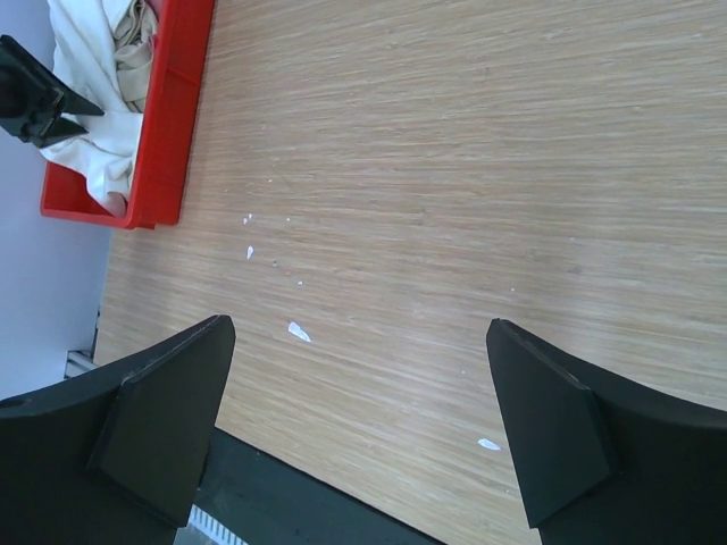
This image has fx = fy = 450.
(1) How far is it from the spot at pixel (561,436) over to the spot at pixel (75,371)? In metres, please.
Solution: 0.880 m
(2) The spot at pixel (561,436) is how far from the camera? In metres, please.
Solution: 0.093 m
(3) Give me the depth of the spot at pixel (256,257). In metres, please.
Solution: 0.539 m
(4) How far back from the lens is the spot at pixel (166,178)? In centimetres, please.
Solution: 60.4 cm
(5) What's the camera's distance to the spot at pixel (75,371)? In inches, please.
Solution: 30.2 in
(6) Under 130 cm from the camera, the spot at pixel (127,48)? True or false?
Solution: true
